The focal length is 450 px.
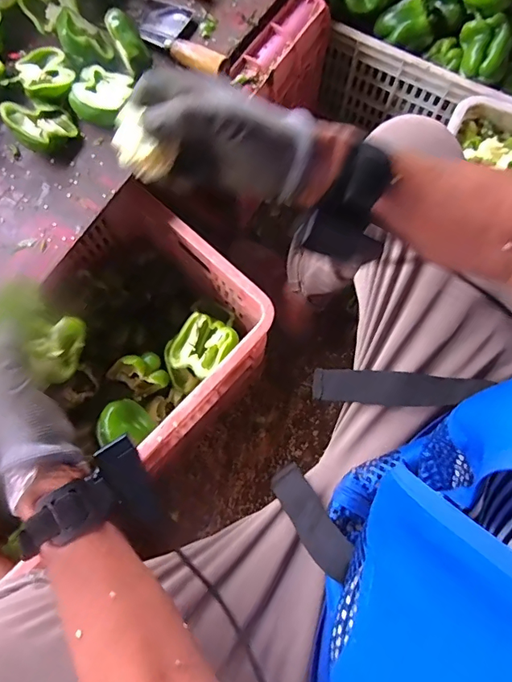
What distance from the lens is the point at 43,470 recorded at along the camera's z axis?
12.48 inches

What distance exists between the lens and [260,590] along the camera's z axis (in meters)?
0.388

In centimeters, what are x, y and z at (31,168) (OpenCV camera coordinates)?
(-30.8, -23.7, 58.5)

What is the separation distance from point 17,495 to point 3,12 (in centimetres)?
69.5

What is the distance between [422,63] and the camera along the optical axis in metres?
0.710

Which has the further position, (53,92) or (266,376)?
(266,376)

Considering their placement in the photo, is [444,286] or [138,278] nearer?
[444,286]

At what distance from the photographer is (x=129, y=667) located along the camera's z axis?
277 millimetres

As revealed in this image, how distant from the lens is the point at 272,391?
2.840ft

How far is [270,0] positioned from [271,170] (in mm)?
509

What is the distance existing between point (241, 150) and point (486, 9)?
25.25 inches

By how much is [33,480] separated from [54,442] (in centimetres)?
3.1

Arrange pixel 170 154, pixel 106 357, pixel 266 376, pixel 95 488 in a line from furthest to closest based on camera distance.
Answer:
pixel 266 376
pixel 106 357
pixel 95 488
pixel 170 154

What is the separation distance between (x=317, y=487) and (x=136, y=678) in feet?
0.706

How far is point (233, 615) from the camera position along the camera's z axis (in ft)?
1.212

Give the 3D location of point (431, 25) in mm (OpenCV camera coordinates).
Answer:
(273, -496, 710)

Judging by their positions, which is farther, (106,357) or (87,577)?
(106,357)

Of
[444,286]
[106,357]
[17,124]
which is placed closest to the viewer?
[444,286]

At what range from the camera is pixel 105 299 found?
730 millimetres

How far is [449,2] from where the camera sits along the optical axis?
711mm

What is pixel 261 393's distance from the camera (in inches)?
33.94

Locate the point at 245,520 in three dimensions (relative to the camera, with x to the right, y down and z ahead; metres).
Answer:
(-0.011, 0.169, 0.428)

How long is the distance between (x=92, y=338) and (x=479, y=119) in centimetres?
68.6
